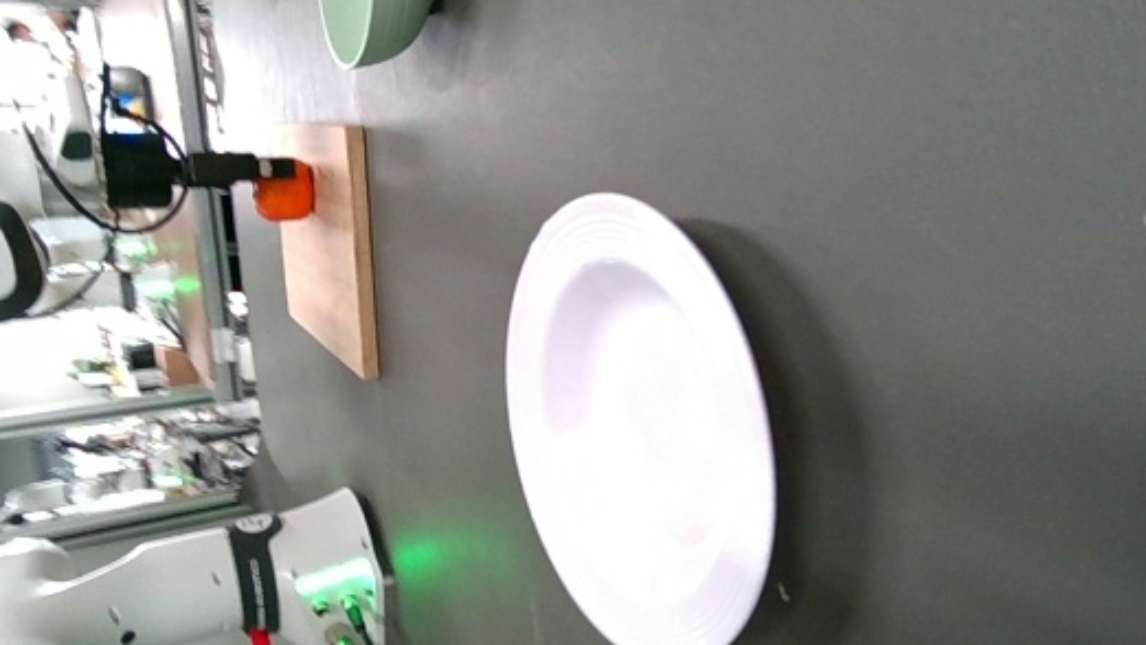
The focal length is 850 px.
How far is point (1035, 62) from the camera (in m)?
0.235
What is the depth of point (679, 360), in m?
0.383
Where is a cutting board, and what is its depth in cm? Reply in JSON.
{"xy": [330, 281], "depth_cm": 88.2}
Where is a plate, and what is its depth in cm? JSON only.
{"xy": [637, 406], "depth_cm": 42.0}
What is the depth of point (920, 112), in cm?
26.9
